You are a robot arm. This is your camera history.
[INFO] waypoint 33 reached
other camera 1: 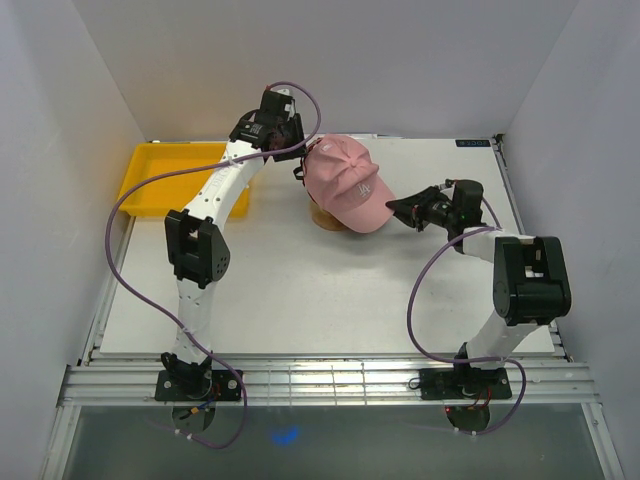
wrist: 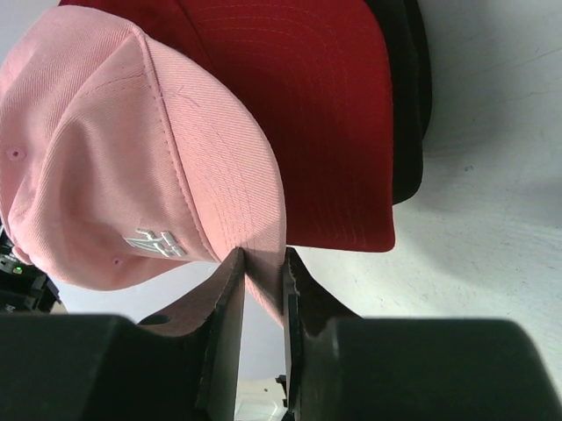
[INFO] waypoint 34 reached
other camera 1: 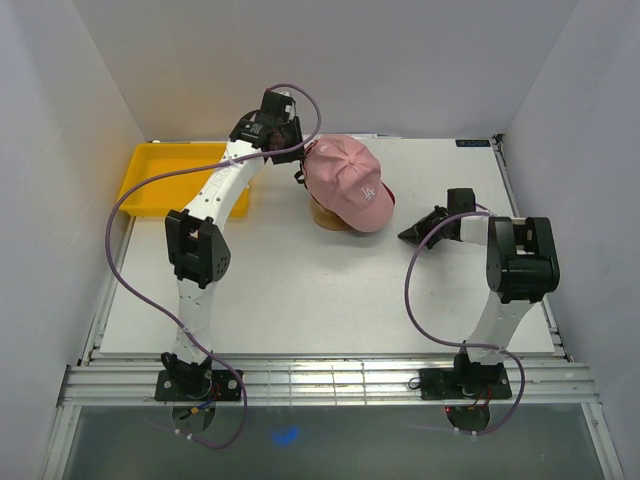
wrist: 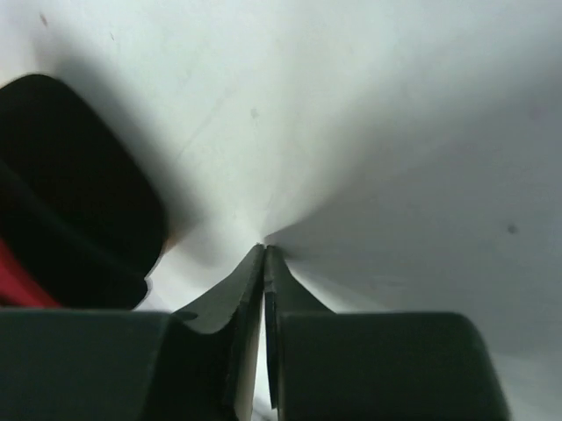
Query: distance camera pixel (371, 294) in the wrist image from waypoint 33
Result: The camera is separated from pixel (371, 294) in the wrist image from waypoint 33 by 39.0 centimetres.
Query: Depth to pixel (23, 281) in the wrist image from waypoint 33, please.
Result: The z-distance from the camera to pixel (23, 281) in the wrist image from waypoint 33 is 37.7 centimetres.
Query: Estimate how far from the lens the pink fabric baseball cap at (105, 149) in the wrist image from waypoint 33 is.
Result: The camera's distance to the pink fabric baseball cap at (105, 149) in the wrist image from waypoint 33 comes out to 17.3 centimetres.
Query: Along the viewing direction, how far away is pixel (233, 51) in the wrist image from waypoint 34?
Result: The z-distance from the camera to pixel (233, 51) in the wrist image from waypoint 34 is 8.3 centimetres.
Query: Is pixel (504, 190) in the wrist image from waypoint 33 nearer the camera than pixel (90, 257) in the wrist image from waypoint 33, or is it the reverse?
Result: Of pixel (90, 257) in the wrist image from waypoint 33 and pixel (504, 190) in the wrist image from waypoint 33, the one nearer the lens is pixel (504, 190) in the wrist image from waypoint 33.
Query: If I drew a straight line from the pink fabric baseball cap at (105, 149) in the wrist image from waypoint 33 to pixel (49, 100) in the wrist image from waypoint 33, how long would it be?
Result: The distance separating the pink fabric baseball cap at (105, 149) in the wrist image from waypoint 33 and pixel (49, 100) in the wrist image from waypoint 33 is roughly 5.1 centimetres.
